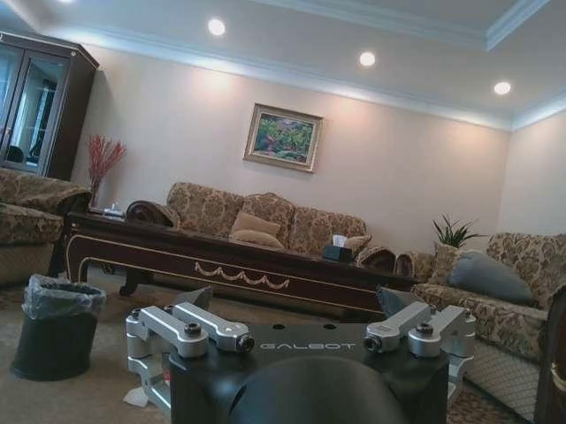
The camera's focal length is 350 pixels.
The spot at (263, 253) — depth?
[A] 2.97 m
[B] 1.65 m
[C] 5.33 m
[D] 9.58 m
B

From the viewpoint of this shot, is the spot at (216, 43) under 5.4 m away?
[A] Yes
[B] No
A

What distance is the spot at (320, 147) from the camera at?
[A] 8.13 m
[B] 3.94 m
B

